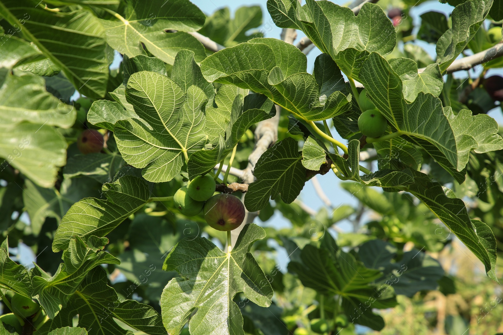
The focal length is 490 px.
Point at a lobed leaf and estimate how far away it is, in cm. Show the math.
Pixel: (102, 211)
Edge pixels: (52, 242), (146, 183)
Apparent span = sqrt((146 - 52)^2 + (242 - 183)^2) = 111 px
True span: about 12.1 cm
Depth = focal length * true span / apparent span = 490 * 12.1 / 111 = 53.4 cm
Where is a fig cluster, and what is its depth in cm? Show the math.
Pixel: (210, 204)
Edge pixels: (178, 189), (242, 220)
Apparent span = sqrt((242 - 178)^2 + (220 - 189)^2) = 71 px
True span: about 7.9 cm
Depth = focal length * true span / apparent span = 490 * 7.9 / 71 = 54.5 cm
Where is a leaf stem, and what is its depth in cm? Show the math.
Pixel: (328, 137)
Edge pixels: (307, 121), (347, 151)
Apparent span = sqrt((347 - 307)^2 + (151 - 121)^2) = 50 px
True span: about 5.7 cm
Depth = focal length * true span / apparent span = 490 * 5.7 / 50 = 55.9 cm
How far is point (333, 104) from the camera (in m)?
0.507
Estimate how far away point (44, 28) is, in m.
0.485
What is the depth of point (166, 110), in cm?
51.0
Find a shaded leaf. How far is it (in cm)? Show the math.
Pixel: (276, 175)
Edge pixels: (252, 211), (296, 143)
Apparent span = sqrt((296 - 252)^2 + (211 - 143)^2) = 81 px
True span: about 9.6 cm
Depth = focal length * true span / apparent span = 490 * 9.6 / 81 = 58.1 cm
